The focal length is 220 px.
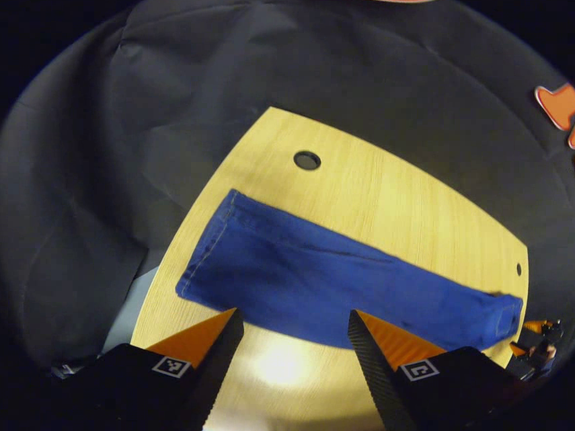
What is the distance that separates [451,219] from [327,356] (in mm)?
527

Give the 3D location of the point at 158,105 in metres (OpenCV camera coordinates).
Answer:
(-0.349, -0.338, 0.430)

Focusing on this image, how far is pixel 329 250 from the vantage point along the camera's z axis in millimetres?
360

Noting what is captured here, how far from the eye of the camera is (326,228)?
38.0 centimetres

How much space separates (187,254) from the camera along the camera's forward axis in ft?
1.03

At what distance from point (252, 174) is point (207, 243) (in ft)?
0.58

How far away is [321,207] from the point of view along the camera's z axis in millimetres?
409

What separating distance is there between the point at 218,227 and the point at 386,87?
1.573ft

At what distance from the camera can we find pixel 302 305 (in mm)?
307

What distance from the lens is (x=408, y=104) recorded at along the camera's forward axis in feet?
1.24

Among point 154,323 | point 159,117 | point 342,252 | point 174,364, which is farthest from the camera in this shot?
point 159,117

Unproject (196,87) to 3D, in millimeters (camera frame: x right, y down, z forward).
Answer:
(-236, -373, 420)

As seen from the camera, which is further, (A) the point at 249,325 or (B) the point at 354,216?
(B) the point at 354,216

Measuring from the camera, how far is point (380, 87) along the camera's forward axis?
0.37 m

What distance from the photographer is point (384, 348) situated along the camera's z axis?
8.3 cm

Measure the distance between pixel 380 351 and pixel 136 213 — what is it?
2.994 ft

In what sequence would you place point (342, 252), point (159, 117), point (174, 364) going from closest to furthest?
point (174, 364) → point (342, 252) → point (159, 117)

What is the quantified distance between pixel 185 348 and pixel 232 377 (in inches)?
9.78

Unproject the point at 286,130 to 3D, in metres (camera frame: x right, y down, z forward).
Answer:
(-0.004, -0.240, 0.499)

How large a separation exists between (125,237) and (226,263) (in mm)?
659

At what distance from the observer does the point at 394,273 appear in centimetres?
36.2

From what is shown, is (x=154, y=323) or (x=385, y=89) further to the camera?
(x=385, y=89)

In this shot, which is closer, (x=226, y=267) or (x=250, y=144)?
(x=226, y=267)
